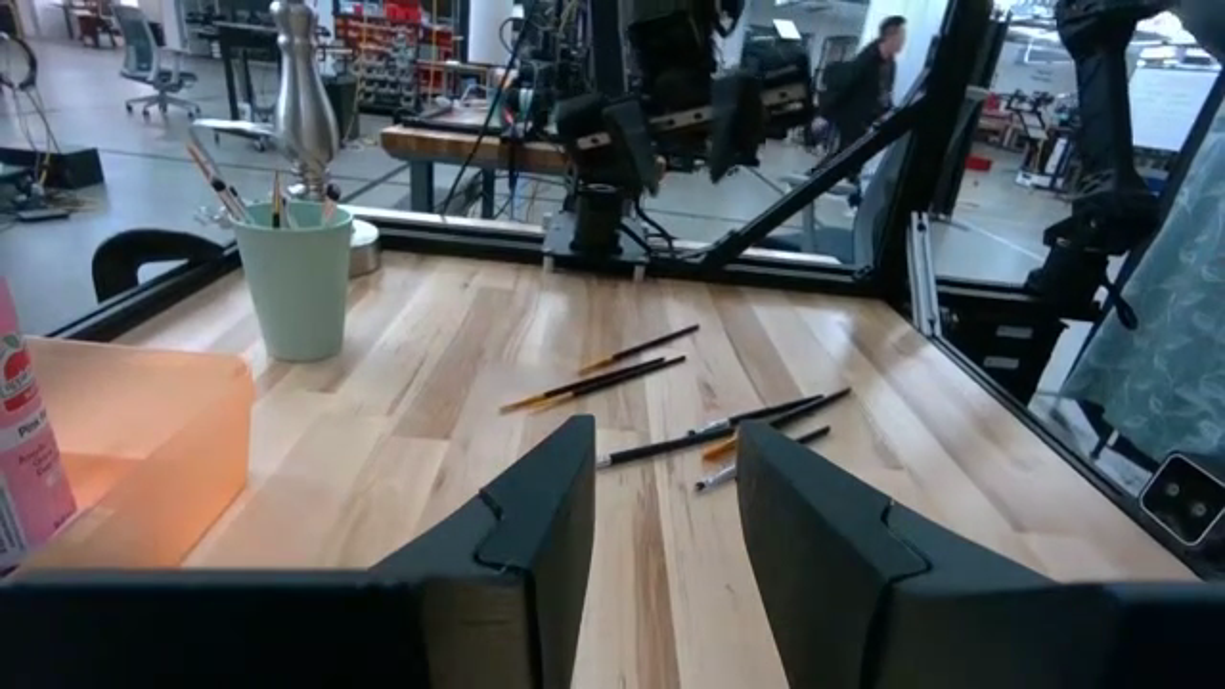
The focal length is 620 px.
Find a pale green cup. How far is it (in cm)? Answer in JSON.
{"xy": [295, 259], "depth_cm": 43.6}
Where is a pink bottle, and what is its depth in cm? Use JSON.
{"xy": [35, 494], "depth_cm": 26.0}
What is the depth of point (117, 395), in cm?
34.2
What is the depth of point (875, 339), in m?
0.655
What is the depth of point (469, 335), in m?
0.558
